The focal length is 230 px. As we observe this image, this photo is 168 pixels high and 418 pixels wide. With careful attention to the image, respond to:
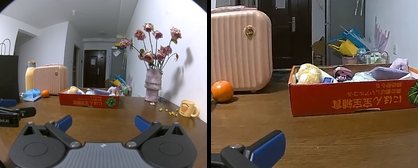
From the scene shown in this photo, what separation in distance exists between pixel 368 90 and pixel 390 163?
0.668 ft

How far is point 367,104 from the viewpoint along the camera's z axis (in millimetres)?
484

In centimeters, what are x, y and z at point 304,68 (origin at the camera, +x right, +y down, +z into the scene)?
(-2.5, -3.9, 57.7)

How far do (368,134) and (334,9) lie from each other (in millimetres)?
2943

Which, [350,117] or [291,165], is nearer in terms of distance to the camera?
[291,165]

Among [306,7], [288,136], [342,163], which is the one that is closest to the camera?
[342,163]

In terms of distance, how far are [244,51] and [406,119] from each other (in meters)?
0.458

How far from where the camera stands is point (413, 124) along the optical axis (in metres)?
0.410

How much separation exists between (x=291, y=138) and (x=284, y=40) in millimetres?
4715

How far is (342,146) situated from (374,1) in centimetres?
258.9

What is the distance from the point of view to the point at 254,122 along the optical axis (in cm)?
46.0

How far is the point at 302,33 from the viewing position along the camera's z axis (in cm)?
492.1

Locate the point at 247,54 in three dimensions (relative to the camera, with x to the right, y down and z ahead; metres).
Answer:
(-0.191, -0.082, 0.631)

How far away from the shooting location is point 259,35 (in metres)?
0.622

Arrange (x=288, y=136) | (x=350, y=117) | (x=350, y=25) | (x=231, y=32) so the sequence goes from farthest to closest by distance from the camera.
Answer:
(x=350, y=25)
(x=231, y=32)
(x=350, y=117)
(x=288, y=136)

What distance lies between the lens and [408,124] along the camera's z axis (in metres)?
0.416

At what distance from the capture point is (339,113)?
0.488m

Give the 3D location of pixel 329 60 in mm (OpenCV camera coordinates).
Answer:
(214, -330, 3290)

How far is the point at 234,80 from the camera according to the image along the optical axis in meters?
0.646

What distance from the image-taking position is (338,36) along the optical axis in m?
3.168

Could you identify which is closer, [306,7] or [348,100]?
[348,100]

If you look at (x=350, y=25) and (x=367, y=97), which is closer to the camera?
(x=367, y=97)

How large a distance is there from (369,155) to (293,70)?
13.72 inches
